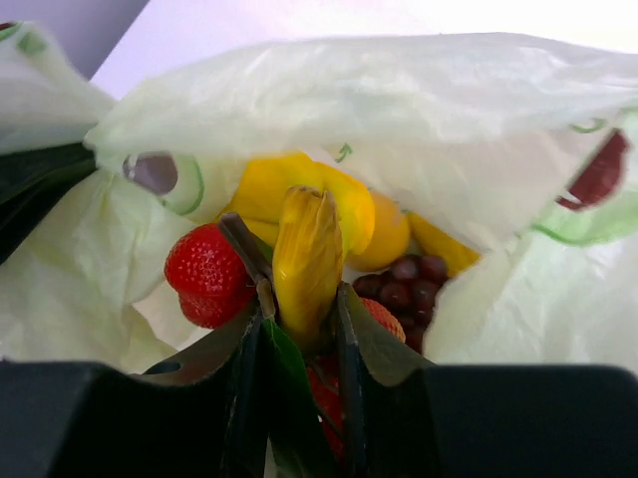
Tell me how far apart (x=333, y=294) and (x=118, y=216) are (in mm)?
103

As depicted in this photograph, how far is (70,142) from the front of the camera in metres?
0.153

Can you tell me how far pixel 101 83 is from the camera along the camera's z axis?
0.448 meters

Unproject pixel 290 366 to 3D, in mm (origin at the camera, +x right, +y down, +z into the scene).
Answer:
(-8, 32, 101)

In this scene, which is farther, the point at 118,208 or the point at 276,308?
the point at 118,208

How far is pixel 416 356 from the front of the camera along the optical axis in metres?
0.081

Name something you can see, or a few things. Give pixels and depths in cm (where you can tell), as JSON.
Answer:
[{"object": "round yellow-orange fruit", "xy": [391, 237]}, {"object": "yellow banana", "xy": [307, 254], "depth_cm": 10.7}, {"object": "bag", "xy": [349, 110]}]

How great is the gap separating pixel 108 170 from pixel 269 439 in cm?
12.2

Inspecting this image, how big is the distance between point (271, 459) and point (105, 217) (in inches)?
4.65

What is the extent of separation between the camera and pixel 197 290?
0.147 m

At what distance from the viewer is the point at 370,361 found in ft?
0.253

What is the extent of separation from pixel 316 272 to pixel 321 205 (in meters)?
0.019

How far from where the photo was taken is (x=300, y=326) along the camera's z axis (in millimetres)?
118

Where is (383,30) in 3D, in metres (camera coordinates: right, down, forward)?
(0.058, -0.198, 0.365)

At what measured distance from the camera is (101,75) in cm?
44.9

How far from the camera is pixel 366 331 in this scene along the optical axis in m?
0.097

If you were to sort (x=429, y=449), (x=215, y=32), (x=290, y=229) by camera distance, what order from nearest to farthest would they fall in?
(x=429, y=449) → (x=290, y=229) → (x=215, y=32)

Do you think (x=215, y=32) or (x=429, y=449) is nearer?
(x=429, y=449)
